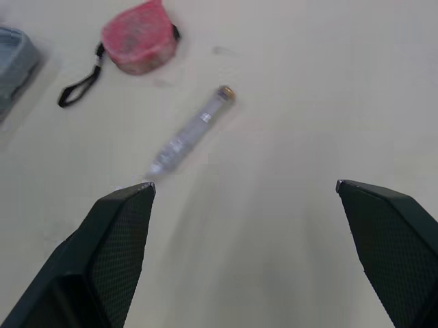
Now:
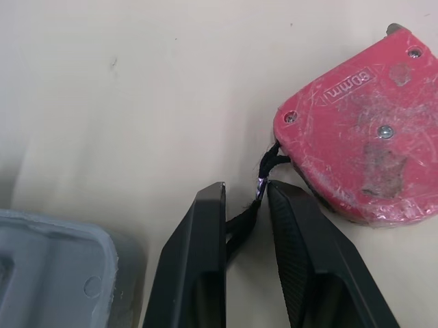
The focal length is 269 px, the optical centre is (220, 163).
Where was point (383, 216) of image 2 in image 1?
[123, 57]
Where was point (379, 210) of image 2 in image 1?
[122, 54]
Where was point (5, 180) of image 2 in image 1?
out of view
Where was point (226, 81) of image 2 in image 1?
[109, 9]
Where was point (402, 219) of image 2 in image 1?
[128, 59]
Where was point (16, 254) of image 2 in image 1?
out of view
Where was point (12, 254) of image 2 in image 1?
out of view
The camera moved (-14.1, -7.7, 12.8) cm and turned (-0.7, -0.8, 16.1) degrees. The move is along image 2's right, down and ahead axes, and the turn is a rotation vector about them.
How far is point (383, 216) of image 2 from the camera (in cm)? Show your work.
In image 1: (123, 57)
Lens distortion: small
Without the rotation = (123, 57) rotated by (0.7, 0.8, -16.1) degrees = (101, 84)
Disparity in x = 101 - 383 = -282 px
Pixels from centre = 101 - 220 = -119 px
Depth = (focal length × move right - pixels from centre × move ahead) / disparity = (269 × (-14.1) - (-119) × 12.8) / (-282) = (-3792.9 - (-1523.2)) / (-282) = -2269.7 / (-282) = 8.0 cm
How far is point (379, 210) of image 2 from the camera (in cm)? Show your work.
In image 1: (122, 54)
Lens distortion: small
Without the rotation = (122, 54) rotated by (0.7, 0.8, -16.1) degrees = (99, 82)
Disparity in x = 99 - 379 = -280 px
Pixels from centre = 99 - 220 = -121 px
Depth = (focal length × move right - pixels from centre × move ahead) / disparity = (269 × (-14.1) - (-121) × 12.8) / (-280) = (-3792.9 - (-1548.8)) / (-280) = -2244.1 / (-280) = 8.0 cm
